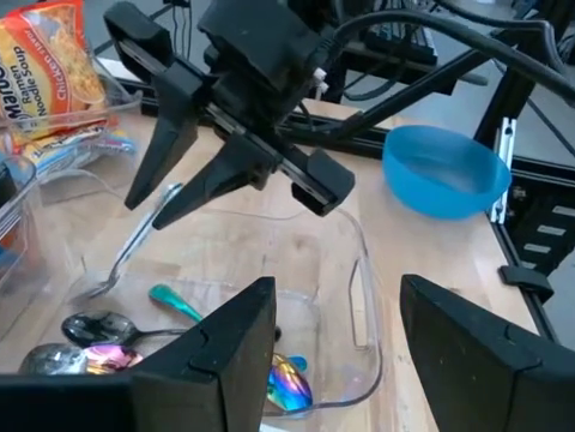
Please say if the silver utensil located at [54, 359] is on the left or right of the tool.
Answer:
The answer is left.
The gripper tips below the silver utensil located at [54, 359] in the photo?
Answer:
No.
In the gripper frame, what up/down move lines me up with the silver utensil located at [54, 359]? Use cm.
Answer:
It's 13.3 cm down in the gripper's frame.
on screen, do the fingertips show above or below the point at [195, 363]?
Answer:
The fingertips appear above the point at [195, 363] in the image.
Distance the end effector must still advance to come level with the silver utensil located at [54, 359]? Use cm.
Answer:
Still 12.8 cm.
